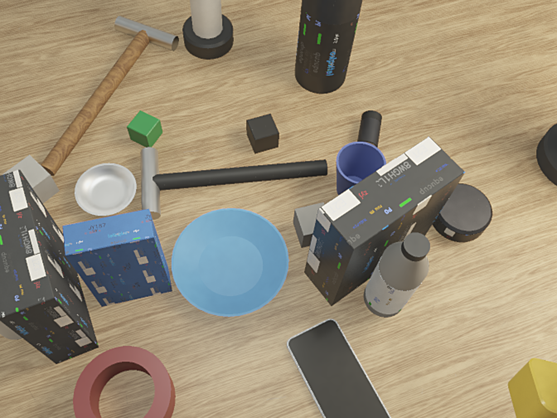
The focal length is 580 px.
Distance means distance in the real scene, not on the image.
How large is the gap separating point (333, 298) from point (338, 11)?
1.303 feet

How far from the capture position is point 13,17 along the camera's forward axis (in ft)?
3.329

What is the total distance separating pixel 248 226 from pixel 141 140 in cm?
22.1

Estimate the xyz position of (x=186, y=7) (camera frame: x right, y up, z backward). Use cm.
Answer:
(-16.6, 36.6, -104.6)

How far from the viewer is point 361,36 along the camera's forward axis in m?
1.030

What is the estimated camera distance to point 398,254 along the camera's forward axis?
0.666m

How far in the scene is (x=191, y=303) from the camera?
0.762 metres

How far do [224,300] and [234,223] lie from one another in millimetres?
115

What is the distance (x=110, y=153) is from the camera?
0.892m

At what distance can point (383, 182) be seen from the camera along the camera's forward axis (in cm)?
66.3

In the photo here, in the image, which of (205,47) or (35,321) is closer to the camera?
(35,321)

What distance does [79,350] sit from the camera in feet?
2.398

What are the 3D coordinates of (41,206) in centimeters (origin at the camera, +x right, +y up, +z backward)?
(-28.8, 0.3, -69.8)

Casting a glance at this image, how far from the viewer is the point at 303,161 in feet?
2.883

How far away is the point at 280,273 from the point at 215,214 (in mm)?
128

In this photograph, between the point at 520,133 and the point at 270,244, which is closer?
the point at 270,244

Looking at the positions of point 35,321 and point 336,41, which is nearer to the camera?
point 35,321
